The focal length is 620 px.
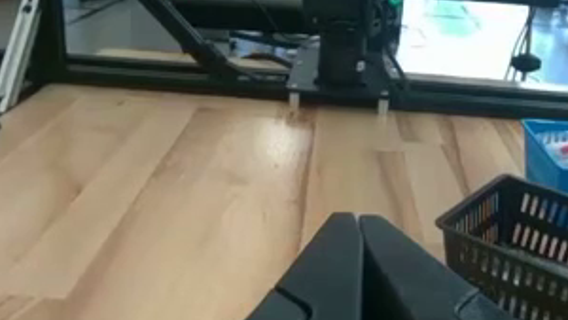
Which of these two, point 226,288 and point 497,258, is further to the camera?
point 226,288

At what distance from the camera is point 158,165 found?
0.565 meters

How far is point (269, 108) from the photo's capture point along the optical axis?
28.47 inches

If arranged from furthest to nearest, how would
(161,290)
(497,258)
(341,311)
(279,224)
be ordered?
(279,224)
(161,290)
(497,258)
(341,311)

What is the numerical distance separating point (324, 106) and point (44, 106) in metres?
0.318

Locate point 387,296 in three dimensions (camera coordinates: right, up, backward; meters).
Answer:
(0.013, -0.018, -0.080)

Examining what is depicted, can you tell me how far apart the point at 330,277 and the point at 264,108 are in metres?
0.648

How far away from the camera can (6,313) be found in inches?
14.51

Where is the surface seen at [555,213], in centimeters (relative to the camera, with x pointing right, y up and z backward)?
(19.4, -3.8, -43.3)

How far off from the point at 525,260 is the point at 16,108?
1.817 feet

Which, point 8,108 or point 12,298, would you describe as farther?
point 8,108

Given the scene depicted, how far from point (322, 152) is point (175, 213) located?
183 millimetres

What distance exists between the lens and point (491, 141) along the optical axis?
664 mm

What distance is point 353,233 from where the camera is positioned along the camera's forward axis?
0.317 feet

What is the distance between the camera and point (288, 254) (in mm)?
440

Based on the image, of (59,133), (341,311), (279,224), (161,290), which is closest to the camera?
(341,311)

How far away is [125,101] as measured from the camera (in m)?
0.717

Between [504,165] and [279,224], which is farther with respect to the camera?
[504,165]

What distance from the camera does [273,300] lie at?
0.074 m

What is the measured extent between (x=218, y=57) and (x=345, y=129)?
0.608 feet

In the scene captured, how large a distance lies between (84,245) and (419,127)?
1.299 ft

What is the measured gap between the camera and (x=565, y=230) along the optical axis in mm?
429

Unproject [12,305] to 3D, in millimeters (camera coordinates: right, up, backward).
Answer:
(-161, -86, -376)
